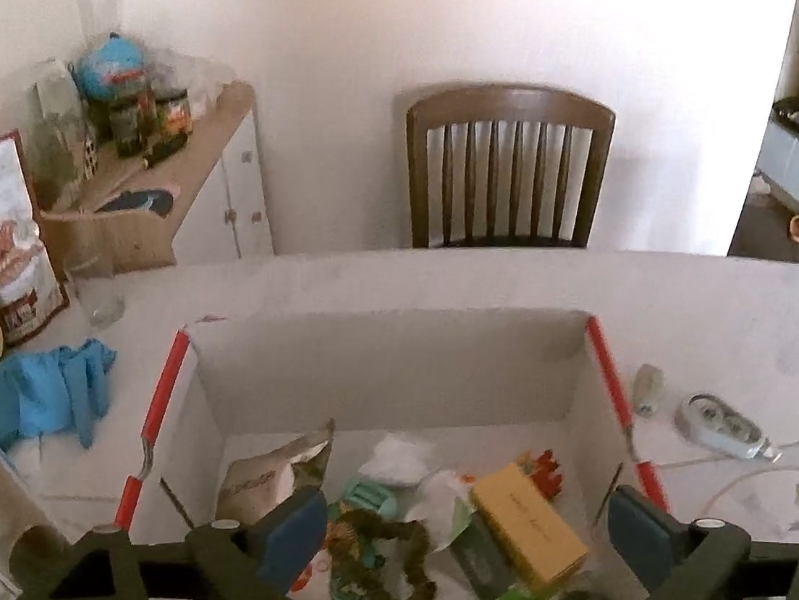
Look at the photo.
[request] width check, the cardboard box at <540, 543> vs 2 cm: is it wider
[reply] Yes
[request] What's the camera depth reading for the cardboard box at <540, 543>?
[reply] 27.0 cm
